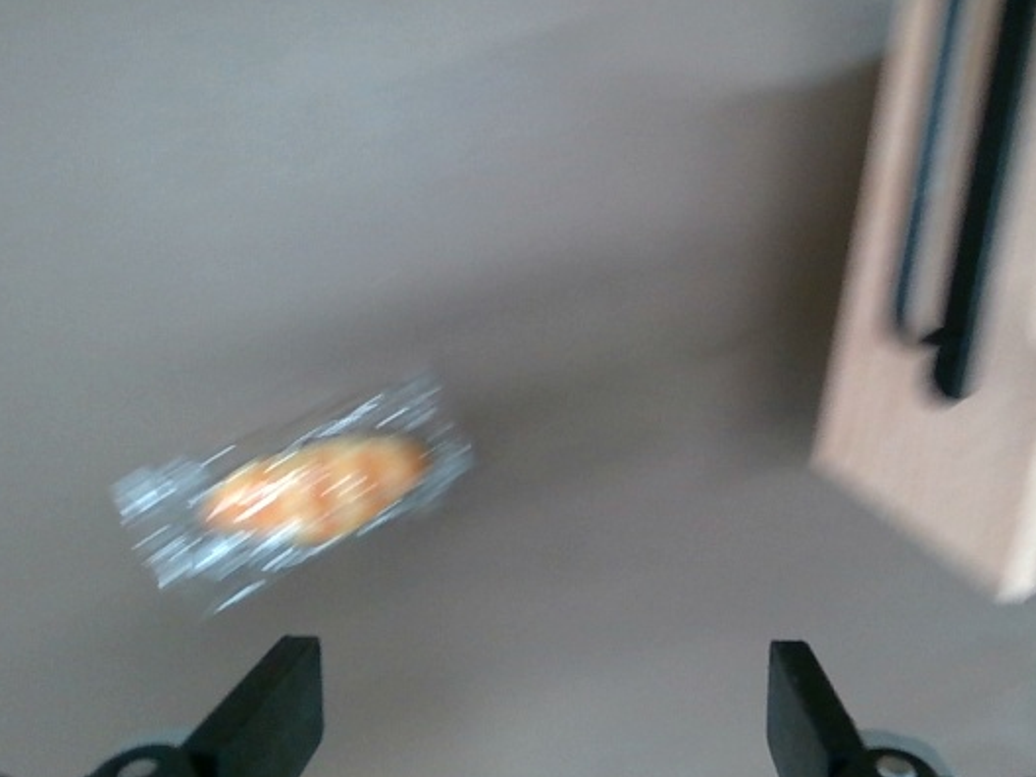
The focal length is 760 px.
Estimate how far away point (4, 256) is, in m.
0.444
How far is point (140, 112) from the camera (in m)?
0.443
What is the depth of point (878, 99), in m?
0.549
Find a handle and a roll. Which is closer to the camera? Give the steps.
Handle: pixel (984, 146), depth ≈ 29.5 cm
Roll: pixel (309, 487), depth ≈ 50.2 cm
Compare the depths: 29.5 < 50.2
Answer: handle
